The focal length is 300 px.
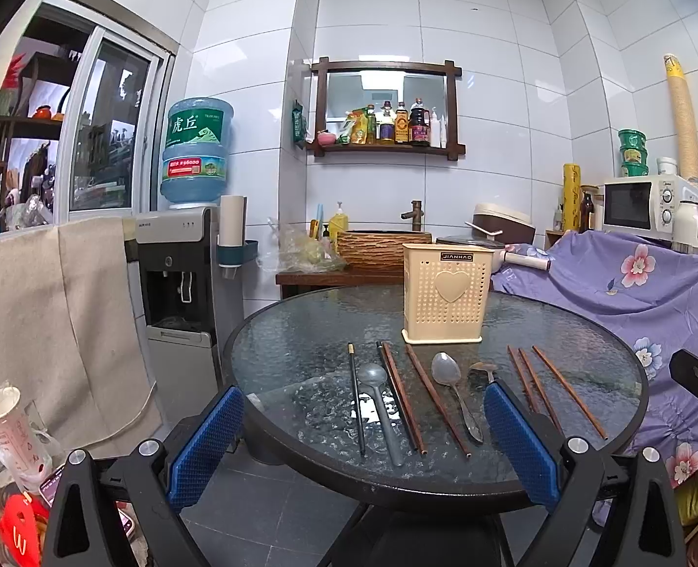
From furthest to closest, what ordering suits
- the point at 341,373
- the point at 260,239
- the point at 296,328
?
the point at 260,239 > the point at 296,328 > the point at 341,373

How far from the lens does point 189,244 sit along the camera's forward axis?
864 millimetres

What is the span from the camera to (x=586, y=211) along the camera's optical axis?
3.383 ft

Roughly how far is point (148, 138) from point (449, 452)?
1.350 m

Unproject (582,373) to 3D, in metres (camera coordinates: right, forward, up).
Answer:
(0.347, 0.332, -0.130)

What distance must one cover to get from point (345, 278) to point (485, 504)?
92.7 centimetres

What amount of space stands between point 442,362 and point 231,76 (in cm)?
134.8

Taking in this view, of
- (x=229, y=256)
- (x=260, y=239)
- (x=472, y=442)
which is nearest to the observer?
(x=472, y=442)

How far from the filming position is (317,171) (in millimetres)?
1452

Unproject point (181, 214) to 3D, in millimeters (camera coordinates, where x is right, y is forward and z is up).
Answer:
(-543, 844, 228)

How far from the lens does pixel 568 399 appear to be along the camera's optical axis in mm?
275

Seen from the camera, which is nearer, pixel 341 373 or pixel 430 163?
pixel 341 373

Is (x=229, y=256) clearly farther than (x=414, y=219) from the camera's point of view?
No

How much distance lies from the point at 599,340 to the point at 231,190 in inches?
50.22

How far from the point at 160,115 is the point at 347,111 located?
91.9cm

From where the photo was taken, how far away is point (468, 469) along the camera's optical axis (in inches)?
7.99

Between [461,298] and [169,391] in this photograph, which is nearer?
[461,298]

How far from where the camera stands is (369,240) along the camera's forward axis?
1.070m

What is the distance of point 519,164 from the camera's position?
1.325m

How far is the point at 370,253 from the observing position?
1.085 m

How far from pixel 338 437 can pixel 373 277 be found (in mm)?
820

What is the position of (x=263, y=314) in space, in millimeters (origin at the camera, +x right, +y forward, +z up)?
(-183, 620, -65)

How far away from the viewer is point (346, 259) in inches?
45.69
